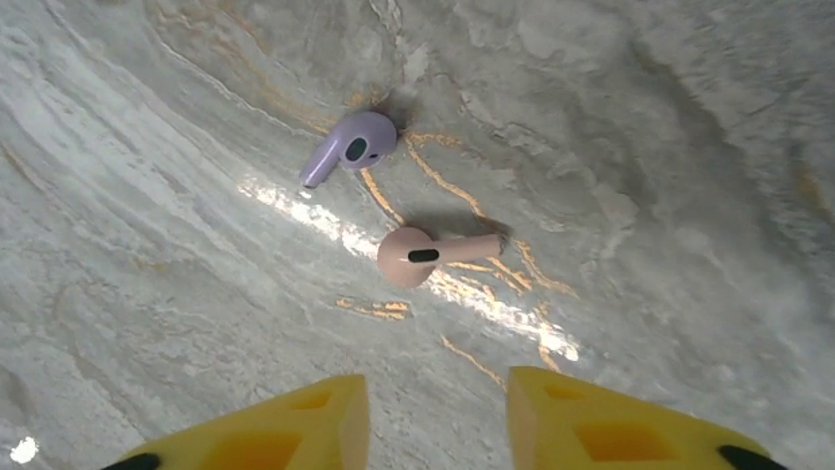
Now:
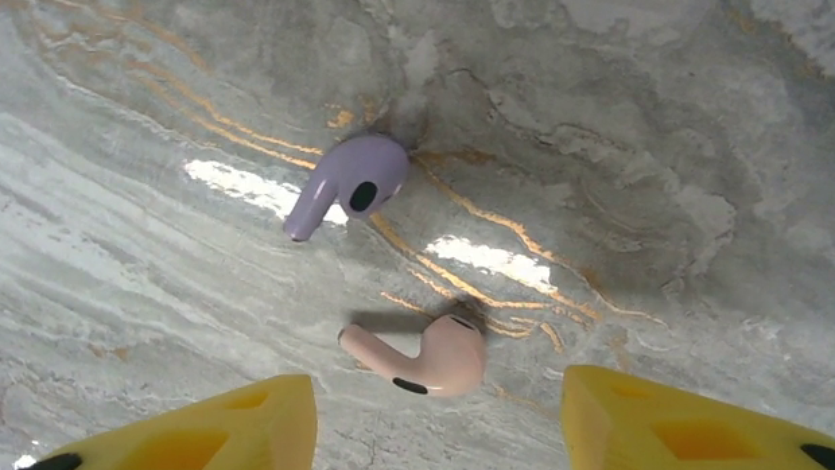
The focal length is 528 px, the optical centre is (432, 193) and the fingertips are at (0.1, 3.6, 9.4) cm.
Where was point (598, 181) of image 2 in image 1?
[535, 170]
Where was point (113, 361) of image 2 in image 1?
[151, 274]
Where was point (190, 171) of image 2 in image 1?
[240, 126]
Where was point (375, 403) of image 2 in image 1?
[345, 339]
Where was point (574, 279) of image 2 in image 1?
[511, 250]
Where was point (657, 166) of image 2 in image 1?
[579, 164]
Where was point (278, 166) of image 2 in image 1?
[303, 129]
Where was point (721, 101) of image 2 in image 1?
[628, 119]
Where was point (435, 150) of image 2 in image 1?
[418, 131]
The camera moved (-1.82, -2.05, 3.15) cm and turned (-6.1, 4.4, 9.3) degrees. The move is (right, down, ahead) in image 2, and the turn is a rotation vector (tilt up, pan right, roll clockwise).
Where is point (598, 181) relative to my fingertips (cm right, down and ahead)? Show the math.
Match in image 1: (535, 170)
Lens distortion: small
Corrected for the turn = (535, 170) rotated by (6.1, -4.4, -9.3) degrees = (485, 101)
Shift in x = 485 − 598 = -113 px
Pixels from centre = 485 − 432 = 53 px
Depth = (focal length × move right − pixels from centre × move ahead) ÷ shift = (528 × (-1.82) − 53 × 3.15) ÷ (-113) = (-960.96 − 166.95) ÷ (-113) = -1127.91 ÷ (-113) = 10.0 cm
Right of the camera = (x − centre x) × depth ÷ focal length = (598 − 432) × 10.0 ÷ 528 = 3.1 cm
Down from the camera = (y − centre y) × depth ÷ focal length = (181 − 193) × 10.0 ÷ 528 = -0.2 cm
From the fingertips = (right, down, depth) − fingertips = (3.1, -0.2, 10.0) − (0.1, 3.6, 9.4) = (3.0, -3.8, 0.6) cm
Between the fingers? no
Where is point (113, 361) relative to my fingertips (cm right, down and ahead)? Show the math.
Match in image 1: (151, 274)
Lens distortion: small
Corrected for the turn = (151, 274) rotated by (6.1, -4.4, -9.3) degrees = (115, 268)
Shift in y = 268 − 361 = -93 px
Pixels from centre = 268 − 193 = 75 px
Depth = (focal length × move down − pixels from centre × move ahead) ÷ shift = (528 × (-2.05) − 75 × 3.15) ÷ (-93) = (-1082.4 − 236.25) ÷ (-93) = -1318.65 ÷ (-93) = 14.2 cm
Right of the camera = (x − centre x) × depth ÷ focal length = (113 − 432) × 14.2 ÷ 528 = -8.6 cm
Down from the camera = (y − centre y) × depth ÷ focal length = (361 − 193) × 14.2 ÷ 528 = 4.5 cm
From the fingertips = (right, down, depth) − fingertips = (-8.6, 4.5, 14.2) − (0.1, 3.6, 9.4) = (-8.7, 0.9, 4.8) cm
Between the fingers? no
